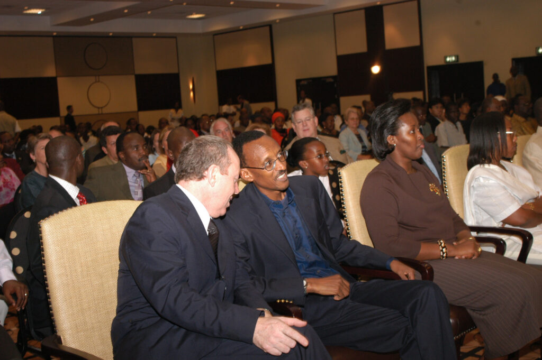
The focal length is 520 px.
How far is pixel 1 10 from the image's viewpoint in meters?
12.6

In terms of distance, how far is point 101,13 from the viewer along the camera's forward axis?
481 inches

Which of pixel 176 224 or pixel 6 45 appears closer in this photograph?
pixel 176 224

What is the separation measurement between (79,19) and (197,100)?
6313mm

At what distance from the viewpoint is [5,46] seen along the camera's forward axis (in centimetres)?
1463

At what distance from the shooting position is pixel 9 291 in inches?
95.3

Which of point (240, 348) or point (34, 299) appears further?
point (34, 299)

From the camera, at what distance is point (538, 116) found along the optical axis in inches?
179

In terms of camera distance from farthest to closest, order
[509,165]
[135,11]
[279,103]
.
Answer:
[279,103]
[135,11]
[509,165]

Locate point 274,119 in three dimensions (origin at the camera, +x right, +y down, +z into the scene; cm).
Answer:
(7, -116, 986)

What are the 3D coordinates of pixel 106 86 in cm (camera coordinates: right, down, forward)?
(-529, -299, 1659)

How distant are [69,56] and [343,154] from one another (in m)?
12.8

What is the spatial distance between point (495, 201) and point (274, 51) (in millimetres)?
14396

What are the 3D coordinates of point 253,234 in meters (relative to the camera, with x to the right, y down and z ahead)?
(-0.08, 0.25, 2.32)

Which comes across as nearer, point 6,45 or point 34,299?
point 34,299

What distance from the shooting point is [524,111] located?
7.30 metres

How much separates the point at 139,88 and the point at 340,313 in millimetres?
16214

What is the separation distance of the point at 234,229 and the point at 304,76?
14310 mm

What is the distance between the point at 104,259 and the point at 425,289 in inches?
53.8

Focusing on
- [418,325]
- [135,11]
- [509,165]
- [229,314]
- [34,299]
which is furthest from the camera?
[135,11]

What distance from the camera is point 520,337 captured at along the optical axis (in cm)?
240

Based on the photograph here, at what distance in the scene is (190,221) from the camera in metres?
1.84

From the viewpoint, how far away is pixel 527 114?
7.42 m
